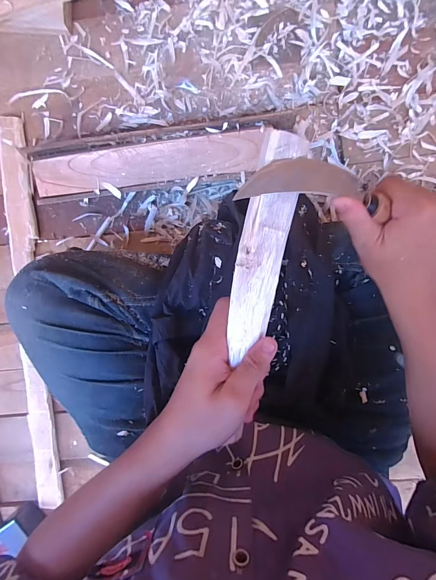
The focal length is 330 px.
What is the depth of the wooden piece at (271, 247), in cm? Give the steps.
Edge pixels: (289, 132), (234, 366)
Actual size ≈ 18.0 cm
Size in the image = √((289 − 234)² + (366 − 132)²) = 240 px
Distance from the camera = focal length × actual size / size in the image = 330 × 18.0 / 240 = 24.8 cm
